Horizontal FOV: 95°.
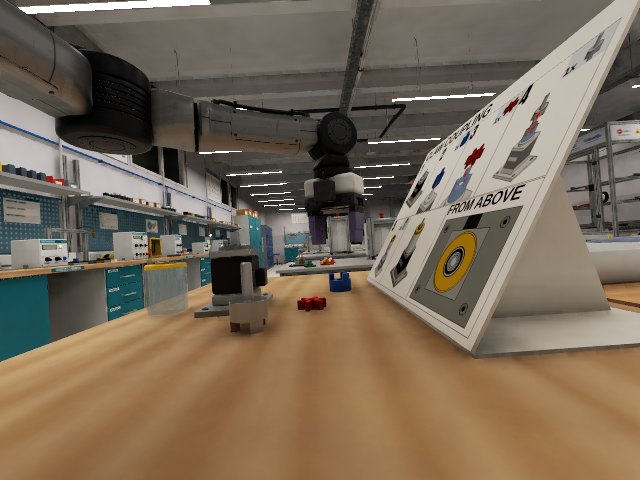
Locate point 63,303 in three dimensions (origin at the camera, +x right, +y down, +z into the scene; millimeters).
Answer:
(-2025, 501, 2316)

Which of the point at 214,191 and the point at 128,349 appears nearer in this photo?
the point at 128,349

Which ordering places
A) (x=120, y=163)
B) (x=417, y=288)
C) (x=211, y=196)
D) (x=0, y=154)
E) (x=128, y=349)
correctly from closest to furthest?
(x=128, y=349) < (x=417, y=288) < (x=0, y=154) < (x=120, y=163) < (x=211, y=196)

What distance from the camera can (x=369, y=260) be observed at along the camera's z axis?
80.64 inches

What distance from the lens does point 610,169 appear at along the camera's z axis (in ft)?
13.346

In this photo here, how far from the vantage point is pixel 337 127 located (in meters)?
0.485

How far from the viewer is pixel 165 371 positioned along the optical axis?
21.6 cm

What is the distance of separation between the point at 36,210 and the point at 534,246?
3.476 m

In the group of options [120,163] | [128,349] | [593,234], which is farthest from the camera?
[593,234]

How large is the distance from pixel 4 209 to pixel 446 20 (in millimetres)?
4663

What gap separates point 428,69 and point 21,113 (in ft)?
15.381

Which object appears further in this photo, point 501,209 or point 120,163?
point 120,163

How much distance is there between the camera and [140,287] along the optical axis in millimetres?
2760

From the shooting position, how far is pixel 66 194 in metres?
2.717

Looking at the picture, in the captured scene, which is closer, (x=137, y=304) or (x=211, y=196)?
(x=137, y=304)

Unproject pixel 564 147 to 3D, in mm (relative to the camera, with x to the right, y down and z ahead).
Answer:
(174, -66, 209)

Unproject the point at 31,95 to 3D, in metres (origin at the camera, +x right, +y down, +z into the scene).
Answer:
(-0.275, -0.138, 0.280)

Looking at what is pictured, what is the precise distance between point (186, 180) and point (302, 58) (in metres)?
3.191

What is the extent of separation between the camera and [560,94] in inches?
9.69

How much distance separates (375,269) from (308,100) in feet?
16.770

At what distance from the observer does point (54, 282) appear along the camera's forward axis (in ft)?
7.603

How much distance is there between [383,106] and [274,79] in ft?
5.658

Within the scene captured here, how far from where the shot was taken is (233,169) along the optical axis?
28.670ft
